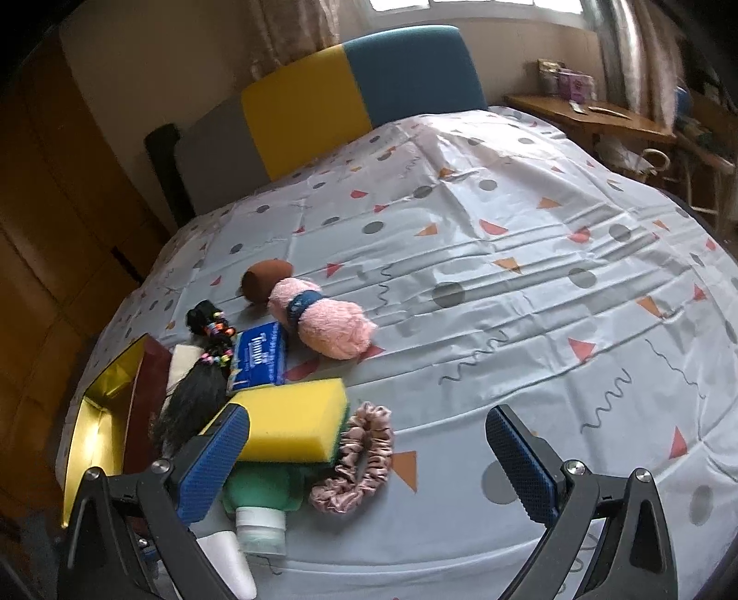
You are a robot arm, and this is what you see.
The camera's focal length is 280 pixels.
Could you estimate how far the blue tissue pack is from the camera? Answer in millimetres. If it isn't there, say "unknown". 247 millimeters
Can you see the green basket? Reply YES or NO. NO
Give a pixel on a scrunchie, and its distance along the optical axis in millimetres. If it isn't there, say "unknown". (x=360, y=462), 179 millimeters
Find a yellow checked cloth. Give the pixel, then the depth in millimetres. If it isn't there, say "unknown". unknown
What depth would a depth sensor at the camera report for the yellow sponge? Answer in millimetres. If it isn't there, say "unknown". 165 millimeters
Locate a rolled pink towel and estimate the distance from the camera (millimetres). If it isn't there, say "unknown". (x=328, y=323), 235 millimeters
